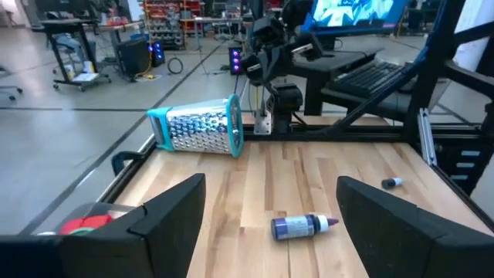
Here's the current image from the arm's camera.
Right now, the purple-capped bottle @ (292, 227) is 13.5 inches from the gripper tips.
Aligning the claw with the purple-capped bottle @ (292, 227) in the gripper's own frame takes 2.4 inches right and 8.9 inches down.
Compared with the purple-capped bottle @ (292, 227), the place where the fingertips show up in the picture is higher.
